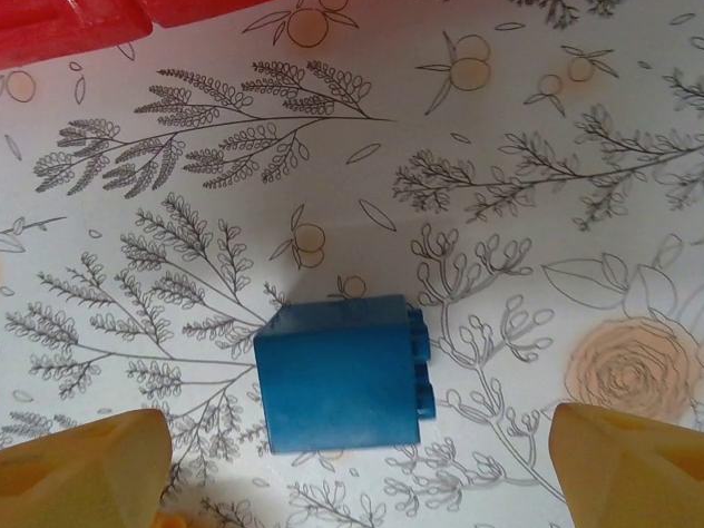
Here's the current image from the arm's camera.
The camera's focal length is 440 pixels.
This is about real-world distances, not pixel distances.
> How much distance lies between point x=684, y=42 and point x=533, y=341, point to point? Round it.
9 centimeters
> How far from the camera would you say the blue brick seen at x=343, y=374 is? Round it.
11 centimeters
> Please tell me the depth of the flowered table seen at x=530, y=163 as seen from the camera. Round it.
12 centimeters
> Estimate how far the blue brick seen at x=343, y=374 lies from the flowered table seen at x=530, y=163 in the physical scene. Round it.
8 centimeters
